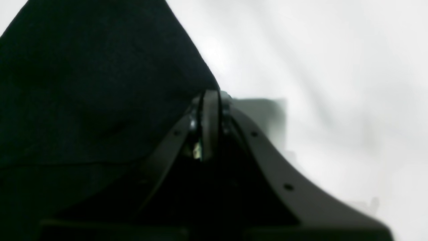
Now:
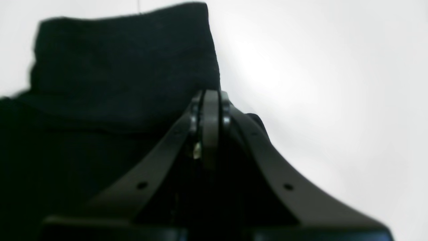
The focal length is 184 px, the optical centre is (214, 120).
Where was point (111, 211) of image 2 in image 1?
on the gripper
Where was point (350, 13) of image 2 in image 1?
out of view
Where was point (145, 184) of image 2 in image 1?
on the gripper
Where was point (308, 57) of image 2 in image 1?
[374, 75]
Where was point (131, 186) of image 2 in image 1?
on the gripper
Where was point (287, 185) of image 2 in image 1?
on the gripper
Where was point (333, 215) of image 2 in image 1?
on the gripper
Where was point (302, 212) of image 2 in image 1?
on the gripper
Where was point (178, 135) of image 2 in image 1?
on the gripper
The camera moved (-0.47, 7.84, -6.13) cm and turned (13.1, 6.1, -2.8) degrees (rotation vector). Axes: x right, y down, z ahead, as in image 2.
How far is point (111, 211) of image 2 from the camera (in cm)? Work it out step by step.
Same point in image 1: it moves with the camera, so can't triangulate
Depth: about 4.8 cm
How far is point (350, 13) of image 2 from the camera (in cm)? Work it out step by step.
Same point in image 1: out of view, so can't triangulate
Depth: about 21.9 cm
